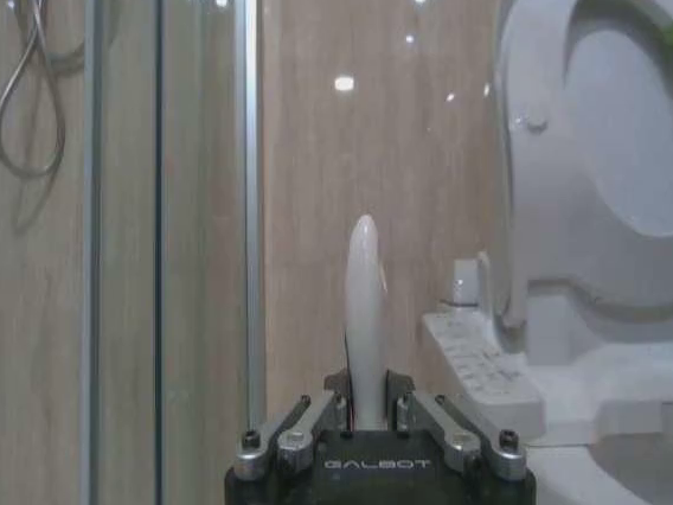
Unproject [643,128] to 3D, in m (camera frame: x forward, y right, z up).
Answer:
(0.527, 0.436, 0.132)

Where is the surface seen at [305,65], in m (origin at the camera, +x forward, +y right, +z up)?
(0.835, -0.066, 0.298)

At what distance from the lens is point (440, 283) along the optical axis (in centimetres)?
78.0

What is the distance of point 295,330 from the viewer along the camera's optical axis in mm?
774

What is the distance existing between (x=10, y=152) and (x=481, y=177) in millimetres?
986

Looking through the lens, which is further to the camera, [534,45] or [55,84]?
[55,84]

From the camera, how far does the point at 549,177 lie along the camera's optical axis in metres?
0.457

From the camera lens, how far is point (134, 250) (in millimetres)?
407

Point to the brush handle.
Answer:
(365, 320)

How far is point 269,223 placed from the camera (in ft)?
2.636

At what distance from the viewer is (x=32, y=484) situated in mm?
751

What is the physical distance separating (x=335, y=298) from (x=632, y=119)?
21.16 inches

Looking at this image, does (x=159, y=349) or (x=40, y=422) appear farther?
(x=40, y=422)

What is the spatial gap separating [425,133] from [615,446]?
0.544m

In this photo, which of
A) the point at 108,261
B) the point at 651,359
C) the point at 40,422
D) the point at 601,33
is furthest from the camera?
the point at 40,422

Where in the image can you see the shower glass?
(173, 212)

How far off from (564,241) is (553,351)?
0.102 metres

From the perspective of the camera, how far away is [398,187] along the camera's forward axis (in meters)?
0.801

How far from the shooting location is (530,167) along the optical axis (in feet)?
1.510
